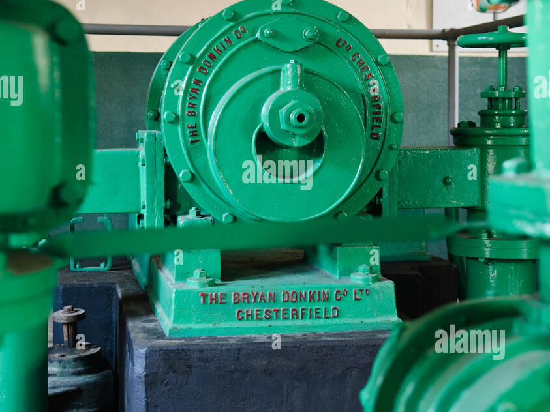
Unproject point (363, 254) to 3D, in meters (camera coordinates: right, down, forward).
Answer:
(0.25, 0.14, 2.46)

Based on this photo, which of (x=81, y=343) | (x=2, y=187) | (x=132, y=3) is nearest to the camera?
(x=2, y=187)

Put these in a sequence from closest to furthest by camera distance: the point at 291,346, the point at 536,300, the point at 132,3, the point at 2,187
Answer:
the point at 2,187
the point at 536,300
the point at 291,346
the point at 132,3

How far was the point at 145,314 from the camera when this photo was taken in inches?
102

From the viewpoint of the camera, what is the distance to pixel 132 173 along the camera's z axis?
2.57 meters

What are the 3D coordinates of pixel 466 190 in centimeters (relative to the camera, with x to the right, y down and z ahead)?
(59, -5, 271)

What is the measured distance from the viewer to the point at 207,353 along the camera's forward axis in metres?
2.23

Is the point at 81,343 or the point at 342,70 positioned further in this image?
the point at 81,343

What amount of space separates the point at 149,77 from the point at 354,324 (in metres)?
2.35

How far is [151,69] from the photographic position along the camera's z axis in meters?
4.36

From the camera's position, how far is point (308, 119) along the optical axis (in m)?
2.17

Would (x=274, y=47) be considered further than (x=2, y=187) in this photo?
Yes

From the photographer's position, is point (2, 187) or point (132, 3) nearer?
point (2, 187)

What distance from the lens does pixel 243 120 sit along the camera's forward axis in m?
2.28

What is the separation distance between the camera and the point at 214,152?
7.43 ft

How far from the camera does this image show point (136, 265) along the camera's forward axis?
321 cm

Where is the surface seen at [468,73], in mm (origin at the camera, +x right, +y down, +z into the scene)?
(1071, -733, 4847)

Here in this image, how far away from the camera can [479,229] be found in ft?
9.51

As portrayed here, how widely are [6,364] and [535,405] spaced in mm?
1748

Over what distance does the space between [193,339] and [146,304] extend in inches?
19.0

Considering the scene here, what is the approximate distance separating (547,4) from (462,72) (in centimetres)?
404

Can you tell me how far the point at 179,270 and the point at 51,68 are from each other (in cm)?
158

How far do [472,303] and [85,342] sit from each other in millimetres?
2212
